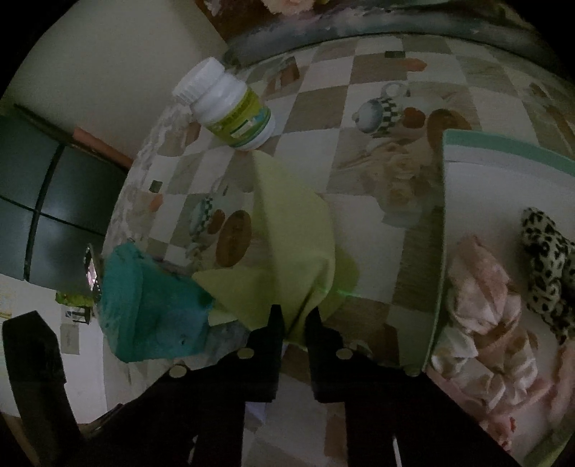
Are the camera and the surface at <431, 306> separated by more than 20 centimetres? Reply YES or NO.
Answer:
NO
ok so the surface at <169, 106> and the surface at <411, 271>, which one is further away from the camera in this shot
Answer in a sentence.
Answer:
It's the surface at <169, 106>.
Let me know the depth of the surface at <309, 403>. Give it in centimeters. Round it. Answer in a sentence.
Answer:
It's roughly 13 centimetres from the lens.
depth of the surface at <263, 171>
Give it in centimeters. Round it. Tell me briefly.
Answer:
About 12 centimetres from the camera.
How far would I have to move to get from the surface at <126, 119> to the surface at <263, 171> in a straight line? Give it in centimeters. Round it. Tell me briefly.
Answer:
Somewhere around 108 centimetres.
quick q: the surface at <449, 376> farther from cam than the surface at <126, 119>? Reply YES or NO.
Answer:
NO
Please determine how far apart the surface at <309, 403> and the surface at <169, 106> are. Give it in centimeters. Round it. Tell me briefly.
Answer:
About 76 centimetres.
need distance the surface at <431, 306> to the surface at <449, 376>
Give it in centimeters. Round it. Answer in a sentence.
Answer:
It comes to 4 centimetres.
